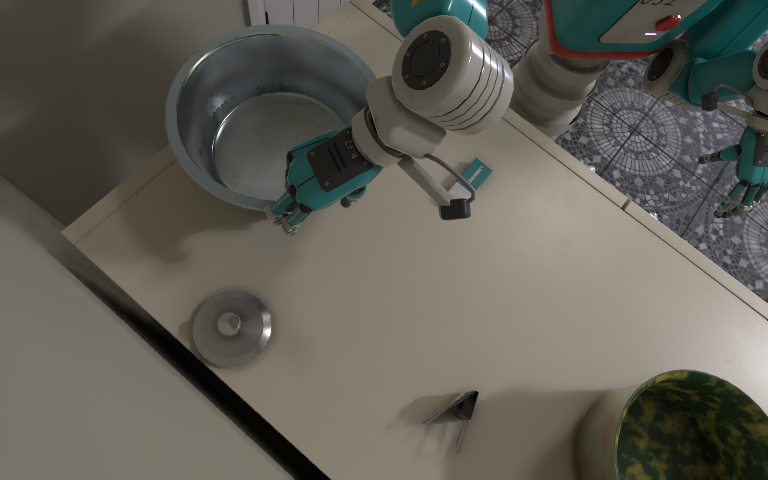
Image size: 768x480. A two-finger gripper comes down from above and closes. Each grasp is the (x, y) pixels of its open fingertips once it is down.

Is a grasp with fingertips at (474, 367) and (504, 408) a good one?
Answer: No

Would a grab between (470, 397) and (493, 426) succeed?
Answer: No

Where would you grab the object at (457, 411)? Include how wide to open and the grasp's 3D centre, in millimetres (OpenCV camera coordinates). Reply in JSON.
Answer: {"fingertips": [[437, 395], [462, 435]], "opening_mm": 39, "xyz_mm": [58, 154, 434]}

